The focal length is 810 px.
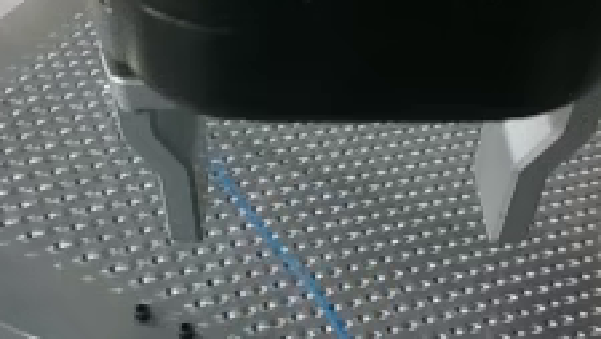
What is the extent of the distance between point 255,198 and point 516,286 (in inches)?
7.80

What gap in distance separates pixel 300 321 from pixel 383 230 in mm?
114

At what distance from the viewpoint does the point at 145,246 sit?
21.17 inches

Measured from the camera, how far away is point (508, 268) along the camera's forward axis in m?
0.594

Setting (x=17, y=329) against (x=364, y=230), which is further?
(x=364, y=230)

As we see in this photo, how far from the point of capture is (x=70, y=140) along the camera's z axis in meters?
0.601

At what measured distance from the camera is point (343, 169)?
64.1 centimetres

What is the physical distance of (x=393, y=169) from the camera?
25.75 inches

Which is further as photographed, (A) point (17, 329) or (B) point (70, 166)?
(B) point (70, 166)

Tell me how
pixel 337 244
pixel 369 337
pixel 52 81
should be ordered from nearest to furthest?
pixel 369 337
pixel 337 244
pixel 52 81

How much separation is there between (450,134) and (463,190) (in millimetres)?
71

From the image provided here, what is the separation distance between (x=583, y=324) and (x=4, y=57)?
1.609 ft

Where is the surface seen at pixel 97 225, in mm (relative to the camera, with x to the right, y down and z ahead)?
(-137, 38, 546)

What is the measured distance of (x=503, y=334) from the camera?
544 millimetres

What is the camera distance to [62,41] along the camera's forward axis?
27.34 inches

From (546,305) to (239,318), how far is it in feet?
0.725

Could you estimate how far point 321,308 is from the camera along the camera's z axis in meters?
0.528

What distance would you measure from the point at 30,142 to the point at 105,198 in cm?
7.7

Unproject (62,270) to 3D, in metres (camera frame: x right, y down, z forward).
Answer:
(-0.150, 0.064, 0.508)

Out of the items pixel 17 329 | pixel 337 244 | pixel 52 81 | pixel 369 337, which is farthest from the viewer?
pixel 52 81

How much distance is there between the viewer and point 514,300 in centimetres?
56.9

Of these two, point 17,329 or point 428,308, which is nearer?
point 17,329

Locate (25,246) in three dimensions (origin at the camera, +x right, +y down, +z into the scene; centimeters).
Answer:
(-17.6, 5.0, 51.6)
